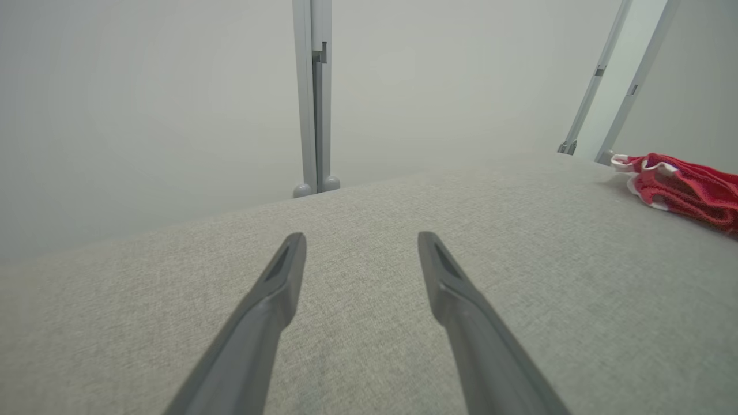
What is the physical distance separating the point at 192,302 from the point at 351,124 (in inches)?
19.98

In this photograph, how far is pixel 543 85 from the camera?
84.3 cm

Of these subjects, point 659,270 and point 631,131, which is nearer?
point 659,270

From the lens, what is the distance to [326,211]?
27.6 cm

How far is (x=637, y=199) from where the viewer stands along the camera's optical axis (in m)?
0.334

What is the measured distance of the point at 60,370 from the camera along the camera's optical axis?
128 millimetres

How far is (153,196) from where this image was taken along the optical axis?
0.470 m

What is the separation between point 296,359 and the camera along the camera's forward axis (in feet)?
0.456

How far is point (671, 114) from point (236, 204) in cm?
121.8

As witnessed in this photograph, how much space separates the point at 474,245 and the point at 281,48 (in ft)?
1.464

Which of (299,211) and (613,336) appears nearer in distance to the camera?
(613,336)

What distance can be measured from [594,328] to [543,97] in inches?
37.08

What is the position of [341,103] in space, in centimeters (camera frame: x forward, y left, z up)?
(56.8, 5.5, 23.5)

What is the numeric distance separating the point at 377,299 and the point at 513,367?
12.1 cm

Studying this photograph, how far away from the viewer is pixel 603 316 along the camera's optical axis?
17.1 centimetres

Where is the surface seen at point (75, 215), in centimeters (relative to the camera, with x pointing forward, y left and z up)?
(42.3, 45.9, 0.8)

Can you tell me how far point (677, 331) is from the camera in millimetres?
164

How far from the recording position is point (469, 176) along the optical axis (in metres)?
0.381

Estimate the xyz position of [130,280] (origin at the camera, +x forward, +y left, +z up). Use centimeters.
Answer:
(18.4, 15.9, -4.1)

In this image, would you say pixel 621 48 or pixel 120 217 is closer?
pixel 120 217

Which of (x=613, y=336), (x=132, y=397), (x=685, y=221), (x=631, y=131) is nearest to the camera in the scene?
(x=132, y=397)

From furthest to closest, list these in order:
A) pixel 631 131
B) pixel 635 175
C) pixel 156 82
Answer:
pixel 631 131
pixel 156 82
pixel 635 175

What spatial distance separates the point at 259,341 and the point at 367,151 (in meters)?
0.623
